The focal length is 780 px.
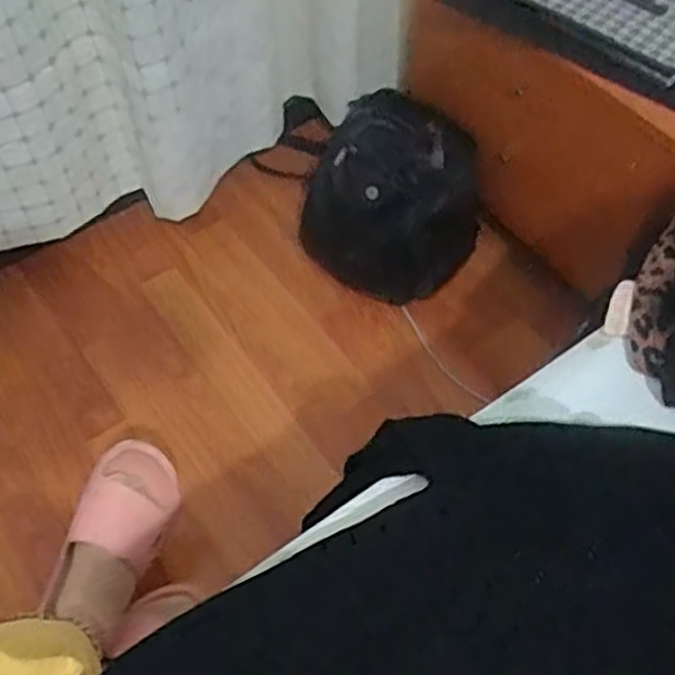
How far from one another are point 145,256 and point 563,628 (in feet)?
3.453

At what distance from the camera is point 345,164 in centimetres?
125.0

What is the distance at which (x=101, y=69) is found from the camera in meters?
1.165

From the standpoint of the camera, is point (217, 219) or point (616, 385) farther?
point (217, 219)

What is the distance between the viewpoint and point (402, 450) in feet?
2.033

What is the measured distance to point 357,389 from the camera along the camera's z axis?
3.902 ft

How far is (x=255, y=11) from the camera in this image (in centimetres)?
122.5

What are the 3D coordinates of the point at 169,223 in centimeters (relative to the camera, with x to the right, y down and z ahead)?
(-29.7, -20.1, 140.9)

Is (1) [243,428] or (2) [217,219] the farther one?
(2) [217,219]

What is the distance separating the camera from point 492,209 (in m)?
1.231

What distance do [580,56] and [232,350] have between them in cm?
64.9

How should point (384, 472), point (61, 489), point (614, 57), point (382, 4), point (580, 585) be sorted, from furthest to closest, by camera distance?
point (382, 4), point (61, 489), point (614, 57), point (384, 472), point (580, 585)

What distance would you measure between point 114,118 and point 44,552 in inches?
26.01

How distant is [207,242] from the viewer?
4.560 ft

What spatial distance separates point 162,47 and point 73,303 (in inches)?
17.94

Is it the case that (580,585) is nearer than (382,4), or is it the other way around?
(580,585)

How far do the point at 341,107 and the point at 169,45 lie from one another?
1.421ft

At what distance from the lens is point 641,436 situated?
0.571m

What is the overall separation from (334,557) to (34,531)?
28.30 inches

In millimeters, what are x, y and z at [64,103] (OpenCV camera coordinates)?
(-388, -331, 1140)

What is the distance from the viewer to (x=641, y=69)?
0.973 metres

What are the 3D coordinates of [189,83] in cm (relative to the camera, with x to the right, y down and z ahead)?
(-20.8, -35.7, 112.4)

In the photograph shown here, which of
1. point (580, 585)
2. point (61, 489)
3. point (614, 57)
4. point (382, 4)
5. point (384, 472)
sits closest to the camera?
point (580, 585)
